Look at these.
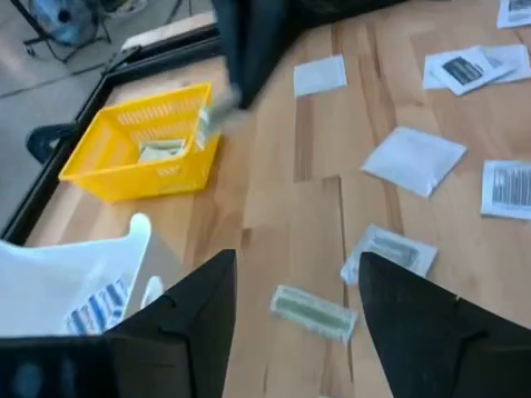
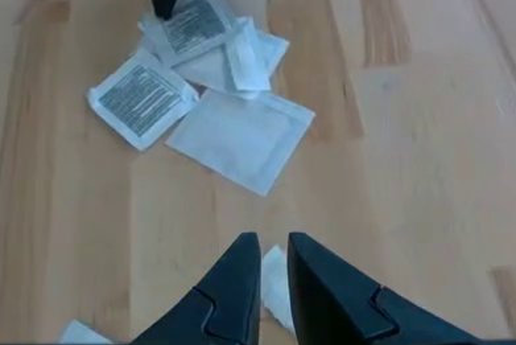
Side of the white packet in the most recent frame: left.
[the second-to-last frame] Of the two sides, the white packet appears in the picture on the right.
